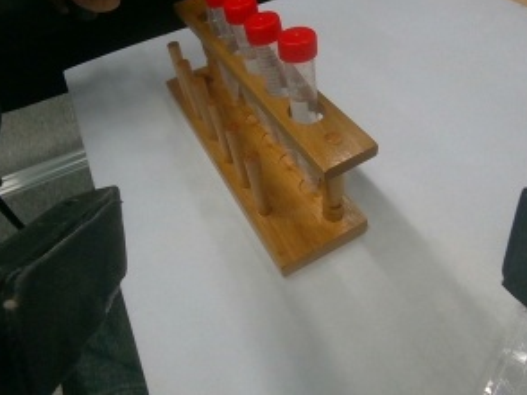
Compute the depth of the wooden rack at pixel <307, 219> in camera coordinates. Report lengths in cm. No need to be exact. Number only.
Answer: 27
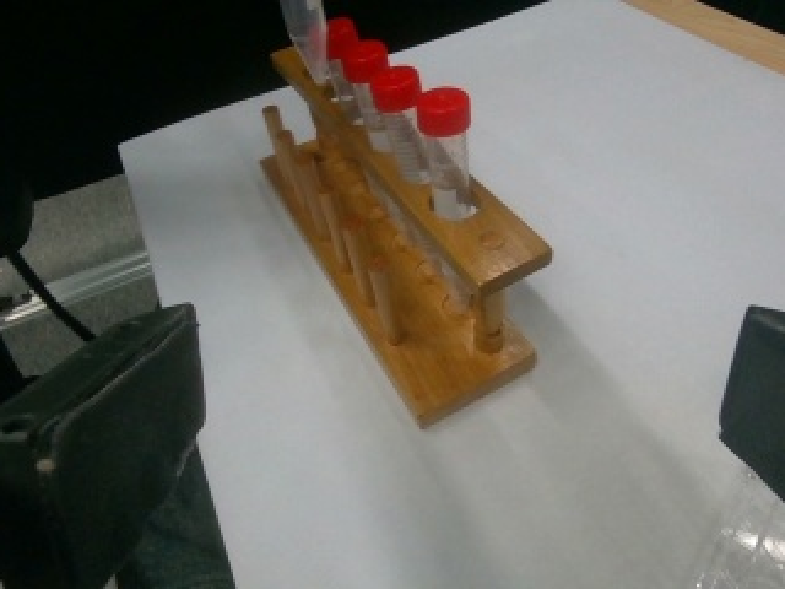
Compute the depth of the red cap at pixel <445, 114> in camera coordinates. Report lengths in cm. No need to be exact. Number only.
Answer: 20
